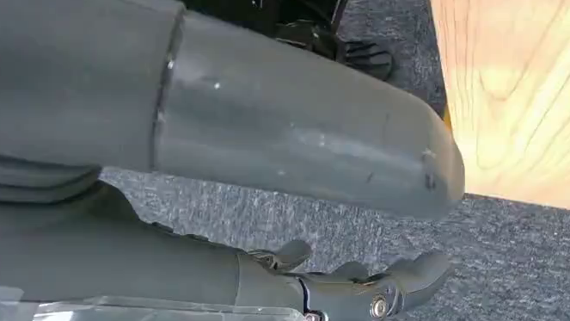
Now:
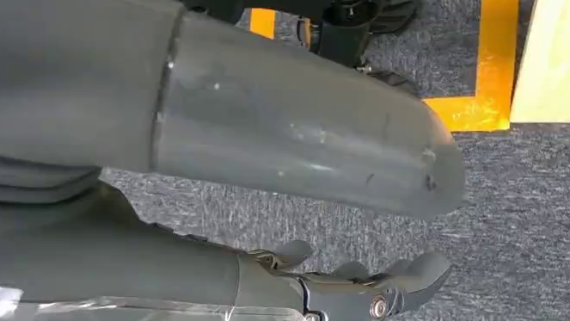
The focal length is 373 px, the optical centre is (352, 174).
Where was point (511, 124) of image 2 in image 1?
[464, 194]
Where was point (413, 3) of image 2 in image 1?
[389, 65]
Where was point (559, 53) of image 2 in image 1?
[486, 165]
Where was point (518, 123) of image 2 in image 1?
[471, 194]
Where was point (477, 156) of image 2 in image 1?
[429, 219]
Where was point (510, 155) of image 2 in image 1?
[459, 223]
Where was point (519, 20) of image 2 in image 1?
hidden
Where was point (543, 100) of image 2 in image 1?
[486, 186]
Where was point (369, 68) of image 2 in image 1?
hidden
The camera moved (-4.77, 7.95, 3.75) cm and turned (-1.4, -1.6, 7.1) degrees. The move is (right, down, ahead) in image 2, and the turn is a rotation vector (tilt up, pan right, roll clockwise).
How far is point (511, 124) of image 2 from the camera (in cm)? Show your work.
Match in image 1: (464, 194)
Lens distortion: small
Corrected for the turn = (464, 194) rotated by (1.4, 1.6, -7.1) degrees = (476, 170)
Disparity in y = 170 - 124 = 46 px
Pixels from centre = 170 - 174 = -4 px
Depth = (focal length * move down - pixels from centre * move ahead) / disparity = (373 * 7.95 - (-4) * 3.75) / 46 = (2965.35 - (-15)) / 46 = 2980.35 / 46 = 64.8 cm
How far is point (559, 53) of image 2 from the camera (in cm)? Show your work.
Match in image 1: (486, 165)
Lens distortion: small
Corrected for the turn = (486, 165) rotated by (1.4, 1.6, -7.1) degrees = (495, 138)
Disparity in y = 138 - 53 = 85 px
Pixels from centre = 138 - 174 = -36 px
Depth = (focal length * move down - pixels from centre * move ahead) / disparity = (373 * 7.95 - (-36) * 3.75) / 85 = (2965.35 - (-135)) / 85 = 3100.35 / 85 = 36.5 cm
